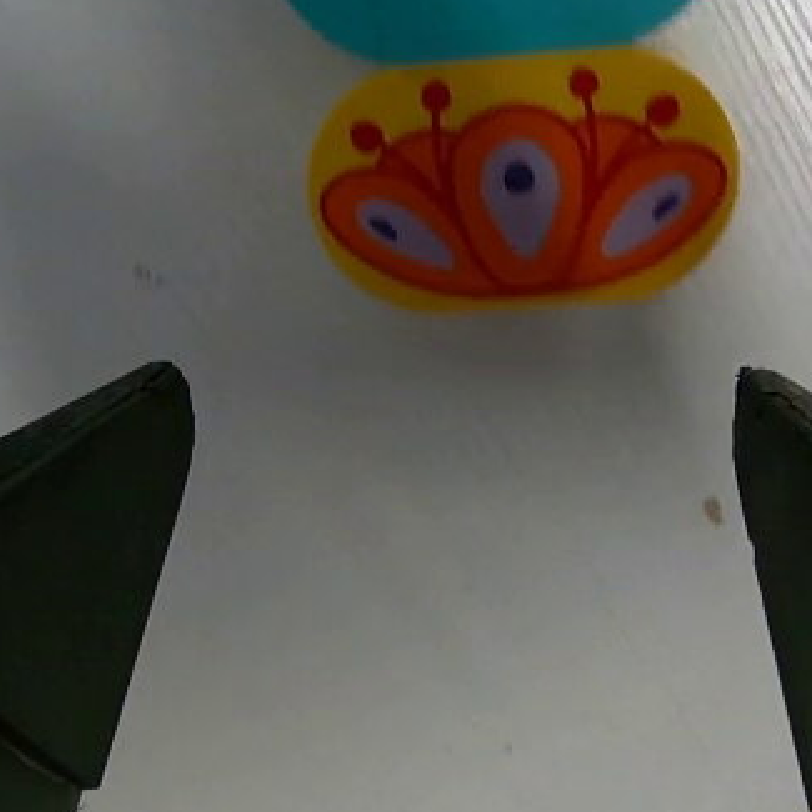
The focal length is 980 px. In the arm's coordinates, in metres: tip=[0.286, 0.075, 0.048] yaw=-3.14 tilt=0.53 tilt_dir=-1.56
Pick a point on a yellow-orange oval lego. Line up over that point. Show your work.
Yellow-orange oval lego: pixel (520, 191)
Where the gripper would land: (467, 298)
Offset right in the image ≈ 0.009 m
Offset up in the image ≈ 0.027 m
Image right, in the arm's axes = (cos(yaw), sin(yaw)) = (cos(-3.14), sin(-3.14)) = (-1.000, -0.002)
Image up, in the arm's axes = (-sin(yaw), cos(yaw)) = (0.002, -1.000)
Move = offset right · image right + offset up · image up = 0.009 · (-1.000, -0.002) + 0.027 · (0.002, -1.000) = (-0.009, -0.027) m
New position = tip + move = (0.286, 0.075) + (-0.009, -0.027) = (0.277, 0.048) m
Distance to move = √((-0.009)² + (-0.027)²) = 0.028 m
Lined up to begin with (within 0.02 m)? 0.028 ≥ 0.02, so no
